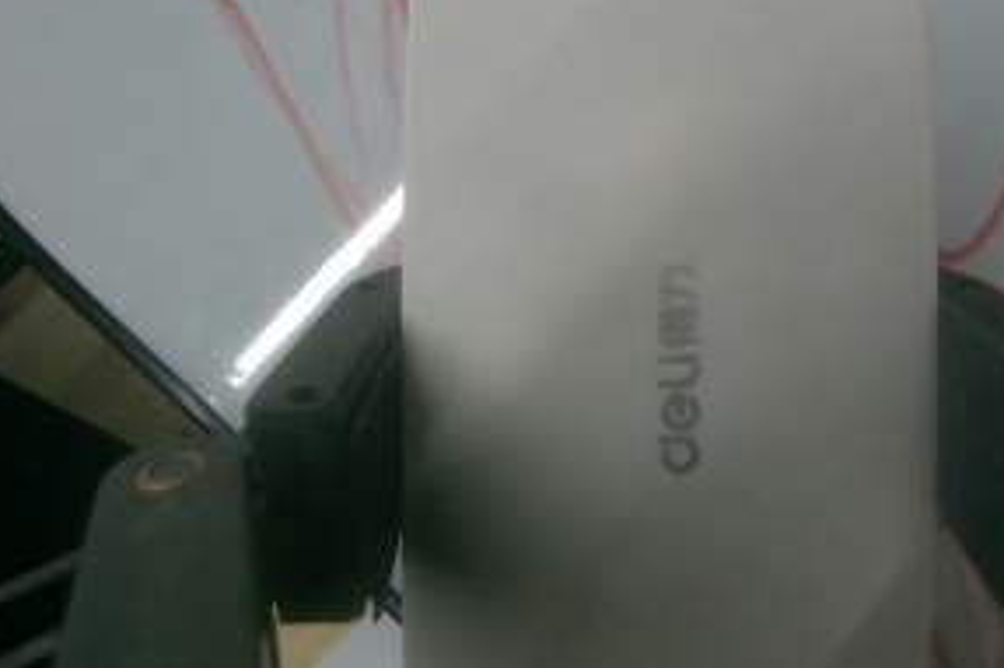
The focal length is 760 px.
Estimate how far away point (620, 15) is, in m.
0.085
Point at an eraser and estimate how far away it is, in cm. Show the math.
Location: (669, 250)
Edges: (404, 265), (935, 265)
Span in the image = 935 - 404 = 531 px
Actual span ≈ 6.0 cm
Distance = focal length * actual span / span in the image = 760 * 6.0 / 531 = 8.6 cm
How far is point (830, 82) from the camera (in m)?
0.086
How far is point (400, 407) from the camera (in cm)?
8.4
